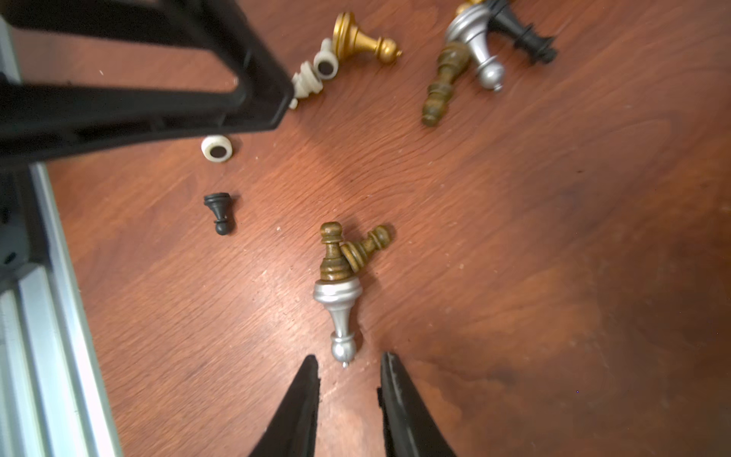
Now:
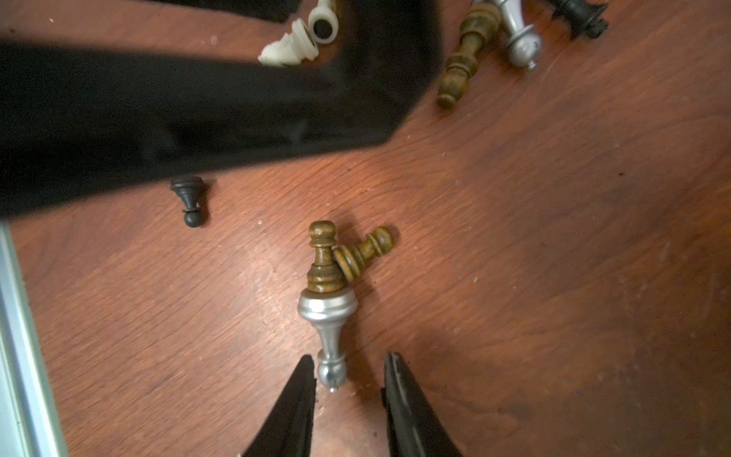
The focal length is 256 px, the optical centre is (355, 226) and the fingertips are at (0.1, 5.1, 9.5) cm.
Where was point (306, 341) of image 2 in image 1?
[320, 326]
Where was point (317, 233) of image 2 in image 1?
[326, 232]
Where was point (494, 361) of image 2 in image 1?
[481, 335]
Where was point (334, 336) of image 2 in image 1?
[344, 317]
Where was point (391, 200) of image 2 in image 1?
[388, 204]
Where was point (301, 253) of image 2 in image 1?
[314, 252]
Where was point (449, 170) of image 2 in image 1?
[435, 176]
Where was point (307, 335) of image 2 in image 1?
[321, 321]
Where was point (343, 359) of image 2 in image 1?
[353, 338]
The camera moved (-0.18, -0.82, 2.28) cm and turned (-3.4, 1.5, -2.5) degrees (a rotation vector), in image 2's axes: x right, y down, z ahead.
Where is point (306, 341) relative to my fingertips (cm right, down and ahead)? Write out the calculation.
Match in image 1: (320, 326)
Lens distortion: small
With the camera's turn undone = (320, 326) rotated by (3.4, -1.5, 2.5) degrees = (310, 308)
Parallax in y = 308 - 341 = -33 px
Pixels from centre = 308 - 226 = 82 px
Depth = (focal length * move down - pixels from centre * move ahead) / parallax = (256 * (-0.82) - 82 * 2.28) / (-33) = (-209.92 - 186.96) / (-33) = -396.88 / (-33) = 12.0 cm
Right of the camera ~ -2.3 cm
Down from the camera ~ 5.0 cm
Offset = (right, down, depth) - fingertips = (-2.3, 5.0, 12.0) - (0.1, 5.1, 9.5) = (-2.4, -0.1, 2.5) cm
Between the fingers? no
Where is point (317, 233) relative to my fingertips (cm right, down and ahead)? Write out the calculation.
Match in image 1: (326, 232)
Lens distortion: small
With the camera's turn undone = (326, 232) rotated by (3.4, -1.5, 2.5) degrees = (319, 215)
Parallax in y = 215 - 233 = -18 px
Pixels from centre = 215 - 226 = -11 px
Depth = (focal length * move down - pixels from centre * move ahead) / parallax = (256 * (-0.82) - (-11) * 2.28) / (-18) = (-209.92 - (-25.08)) / (-18) = -184.84 / (-18) = 10.3 cm
Right of the camera = (x - centre x) * depth / focal length = (317 - 355) * 10.3 / 256 = -1.5 cm
Down from the camera = (y - centre y) * depth / focal length = (233 - 226) * 10.3 / 256 = 0.3 cm
Offset = (right, down, depth) - fingertips = (-1.5, 0.3, 10.3) - (0.1, 5.1, 9.5) = (-1.6, -4.8, 0.8) cm
Between the fingers? no
